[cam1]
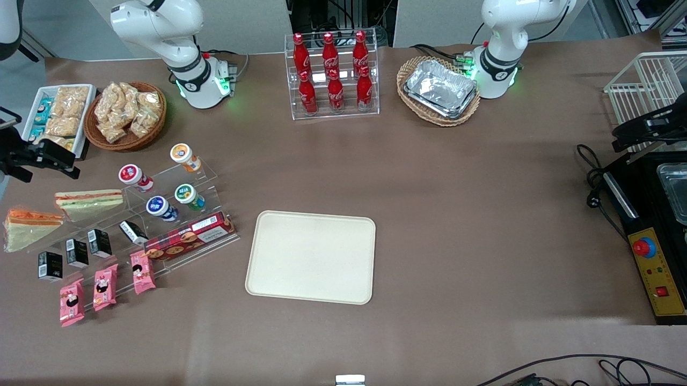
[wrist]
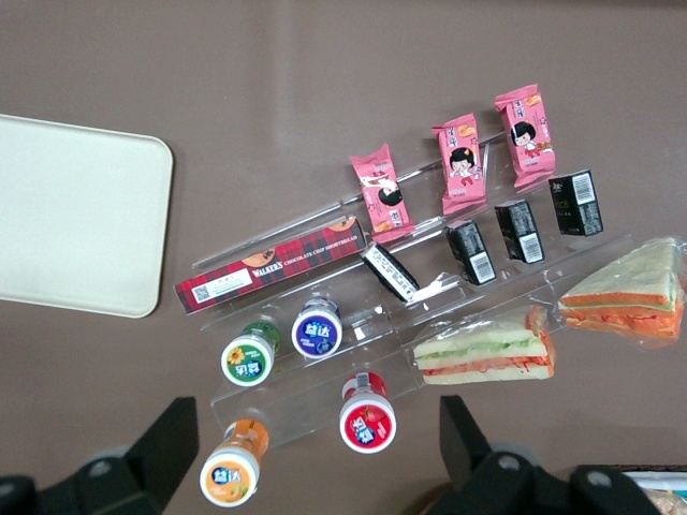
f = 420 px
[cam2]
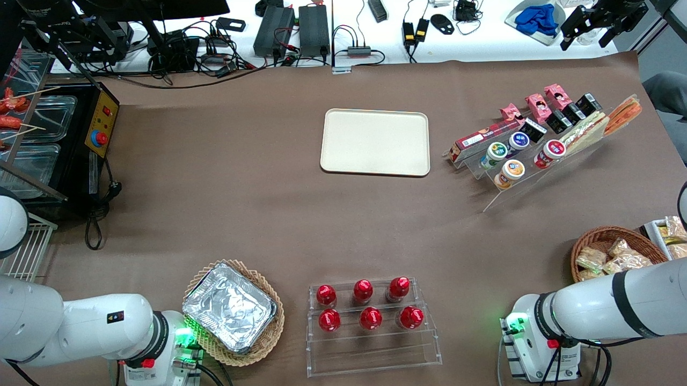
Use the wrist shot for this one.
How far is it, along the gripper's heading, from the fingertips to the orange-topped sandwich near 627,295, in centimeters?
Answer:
About 23.6 cm
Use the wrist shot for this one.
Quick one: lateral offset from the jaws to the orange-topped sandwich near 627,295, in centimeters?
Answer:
Right: 27.4 cm
